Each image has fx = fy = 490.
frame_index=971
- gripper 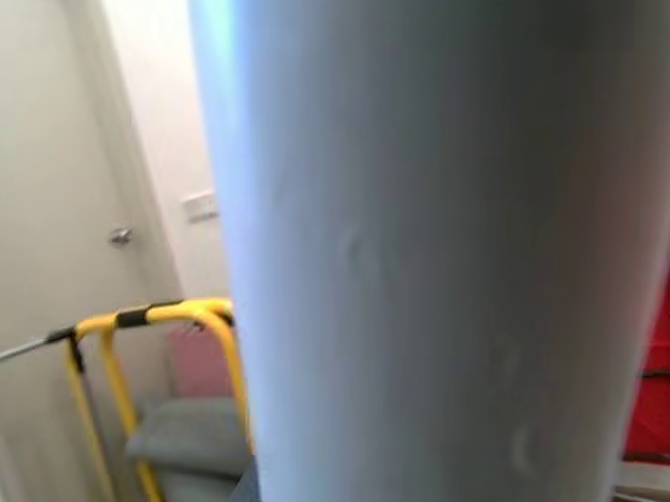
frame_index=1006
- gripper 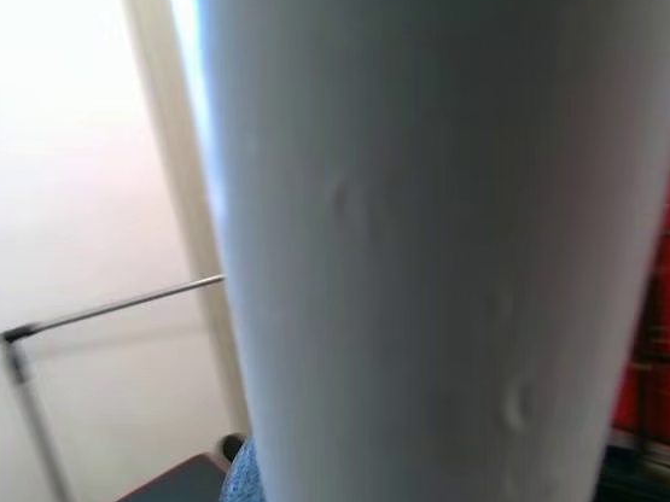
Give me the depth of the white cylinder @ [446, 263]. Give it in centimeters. 6.2
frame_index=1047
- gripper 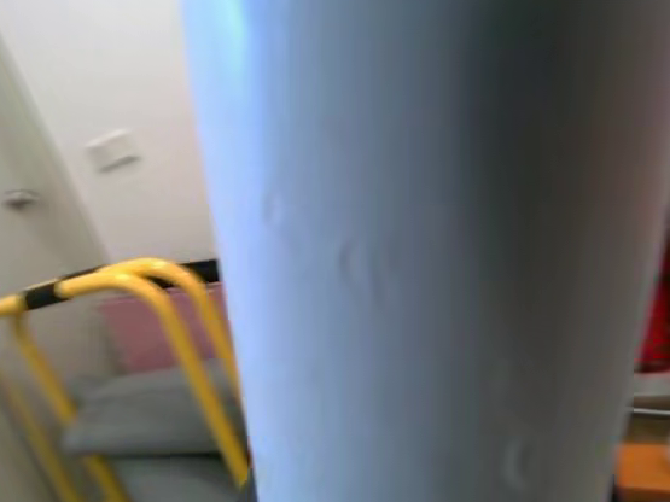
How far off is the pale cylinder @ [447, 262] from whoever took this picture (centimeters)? 4.0
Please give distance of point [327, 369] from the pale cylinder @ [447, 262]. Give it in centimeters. 1.5
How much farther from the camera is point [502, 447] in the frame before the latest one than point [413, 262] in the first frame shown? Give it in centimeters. 3.1
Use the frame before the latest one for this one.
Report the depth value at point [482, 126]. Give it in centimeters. 5.5
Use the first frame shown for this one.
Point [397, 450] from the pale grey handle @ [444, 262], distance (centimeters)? 1.9
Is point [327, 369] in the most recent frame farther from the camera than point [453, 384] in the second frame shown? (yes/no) No
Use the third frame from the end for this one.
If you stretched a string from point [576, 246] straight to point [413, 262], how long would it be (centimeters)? 1.4
